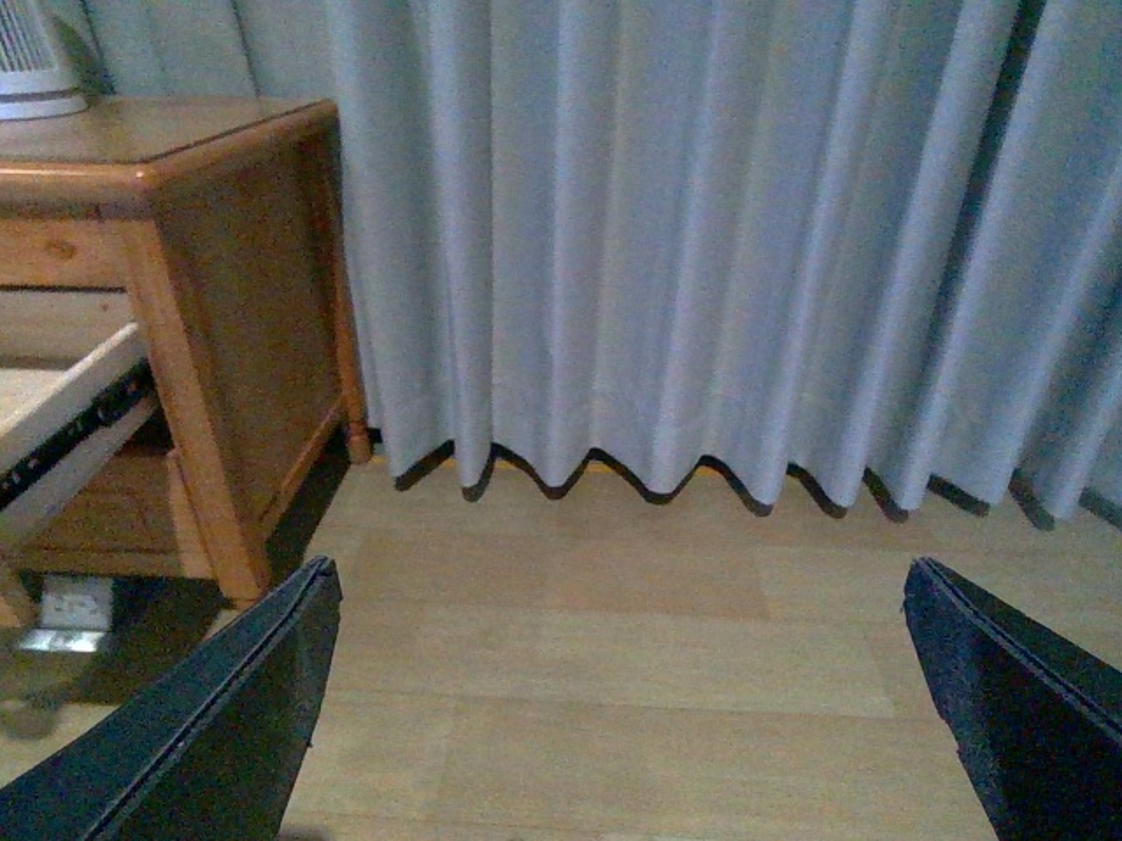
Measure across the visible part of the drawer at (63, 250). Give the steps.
Real size ≈ 4.9 cm
Edge pixels: (63, 285), (64, 217)
Size in the image = sqrt((64 - 63)^2 + (285 - 217)^2) = 68 px
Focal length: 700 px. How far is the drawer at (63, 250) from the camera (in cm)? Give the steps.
Distance = focal length * real size / size in the image = 700 * 4.9 / 68 = 50.4 cm
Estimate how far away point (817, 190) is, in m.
0.717
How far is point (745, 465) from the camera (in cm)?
92.6
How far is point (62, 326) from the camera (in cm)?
53.0
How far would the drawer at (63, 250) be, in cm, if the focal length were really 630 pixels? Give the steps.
Distance = focal length * real size / size in the image = 630 * 4.9 / 68 = 45.4 cm
